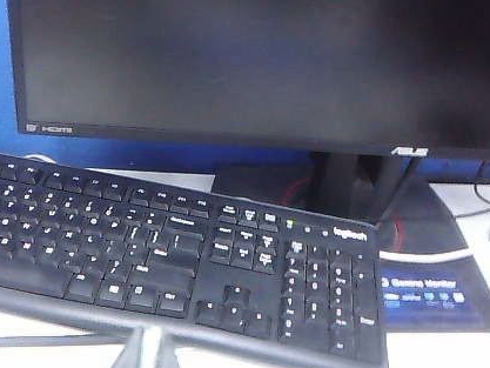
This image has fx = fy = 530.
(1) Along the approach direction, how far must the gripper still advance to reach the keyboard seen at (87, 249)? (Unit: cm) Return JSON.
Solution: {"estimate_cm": 27.3}
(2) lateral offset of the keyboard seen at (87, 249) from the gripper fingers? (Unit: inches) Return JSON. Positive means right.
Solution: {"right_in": -3.5}
